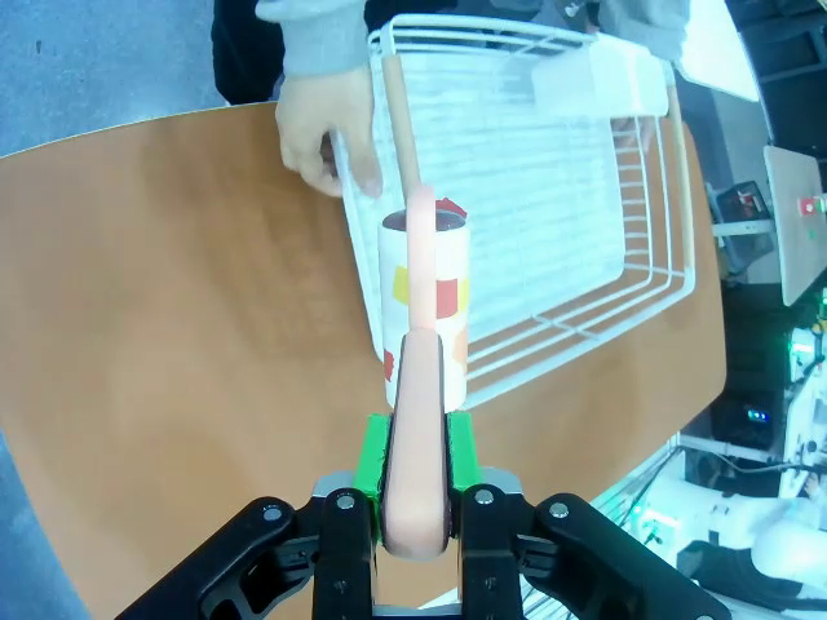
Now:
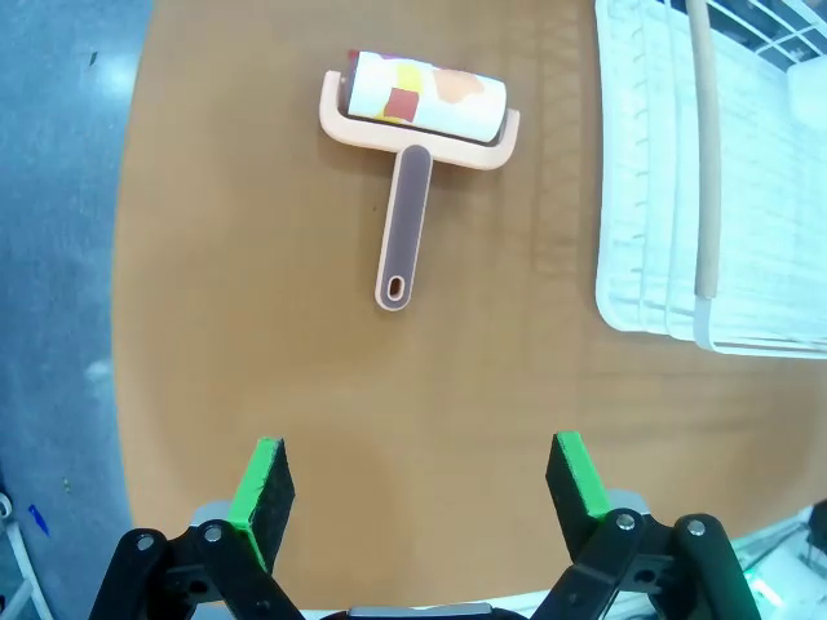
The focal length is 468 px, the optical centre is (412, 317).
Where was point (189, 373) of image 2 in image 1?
[109, 547]
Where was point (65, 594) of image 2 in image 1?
out of view
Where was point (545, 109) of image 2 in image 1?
[292, 253]
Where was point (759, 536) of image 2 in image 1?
[632, 476]
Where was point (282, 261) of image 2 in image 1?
[137, 450]
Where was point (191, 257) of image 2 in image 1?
[75, 468]
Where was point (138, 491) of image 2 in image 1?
out of view
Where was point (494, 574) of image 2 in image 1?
[387, 601]
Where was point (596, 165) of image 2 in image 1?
[347, 282]
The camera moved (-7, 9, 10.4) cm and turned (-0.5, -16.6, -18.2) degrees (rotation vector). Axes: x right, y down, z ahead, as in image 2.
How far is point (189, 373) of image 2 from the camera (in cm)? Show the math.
In image 1: (109, 547)
Lens distortion: too large to triangulate
Depth by eye ≈ 31.2 cm
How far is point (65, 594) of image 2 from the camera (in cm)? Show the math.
In image 1: out of view, so can't triangulate
Depth by eye ≈ 102.6 cm
